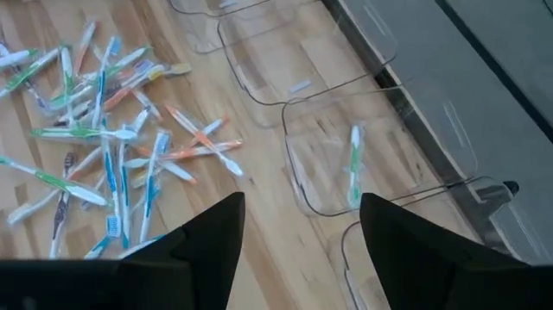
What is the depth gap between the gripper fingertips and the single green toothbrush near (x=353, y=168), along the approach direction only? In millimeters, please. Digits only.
346
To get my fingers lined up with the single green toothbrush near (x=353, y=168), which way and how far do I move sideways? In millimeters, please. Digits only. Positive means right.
120
